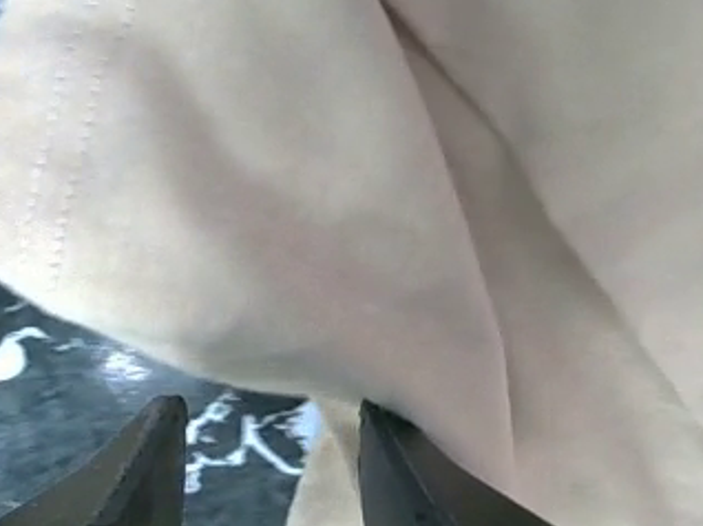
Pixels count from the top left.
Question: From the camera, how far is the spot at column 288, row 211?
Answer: ~5.4 inches

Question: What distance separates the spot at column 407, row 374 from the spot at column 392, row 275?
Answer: ~0.7 inches

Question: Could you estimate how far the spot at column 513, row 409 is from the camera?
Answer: ~6.3 inches

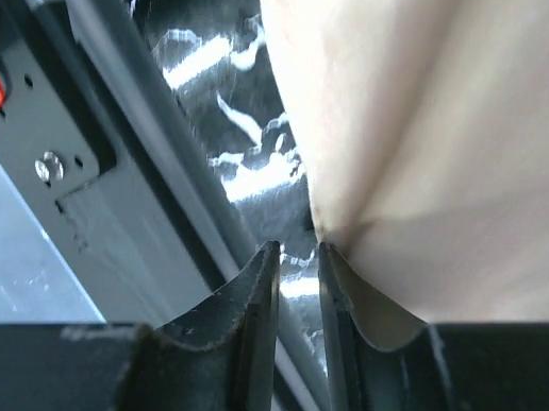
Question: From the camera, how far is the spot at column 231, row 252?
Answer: ~7.5 inches

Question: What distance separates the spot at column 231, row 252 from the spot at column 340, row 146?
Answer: ~3.4 inches

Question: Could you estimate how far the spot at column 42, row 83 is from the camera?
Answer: ~7.3 inches

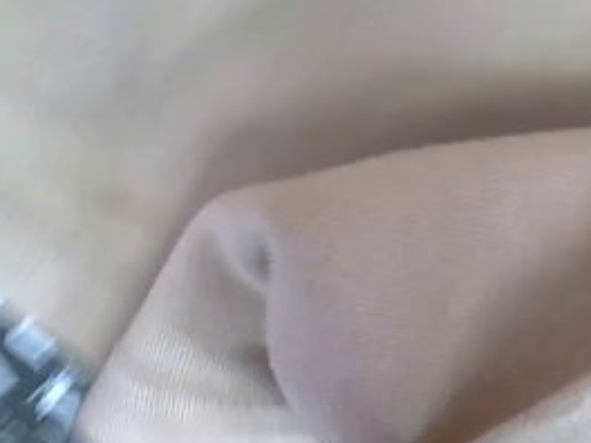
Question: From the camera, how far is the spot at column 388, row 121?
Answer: ~5.0 inches

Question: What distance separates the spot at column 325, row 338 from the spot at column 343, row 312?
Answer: ~0.2 inches

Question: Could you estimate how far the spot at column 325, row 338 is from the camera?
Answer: ~5.0 inches

